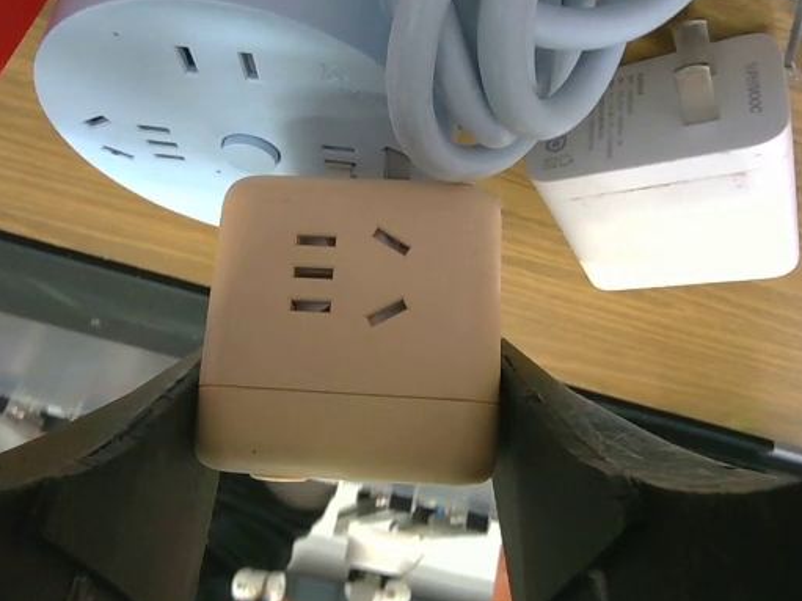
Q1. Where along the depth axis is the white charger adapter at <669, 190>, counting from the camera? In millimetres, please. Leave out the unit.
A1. 139

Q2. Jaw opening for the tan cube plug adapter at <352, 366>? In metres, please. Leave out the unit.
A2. 0.056

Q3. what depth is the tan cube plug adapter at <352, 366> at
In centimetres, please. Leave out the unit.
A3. 11.6

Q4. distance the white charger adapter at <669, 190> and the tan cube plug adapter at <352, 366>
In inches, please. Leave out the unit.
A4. 3.3

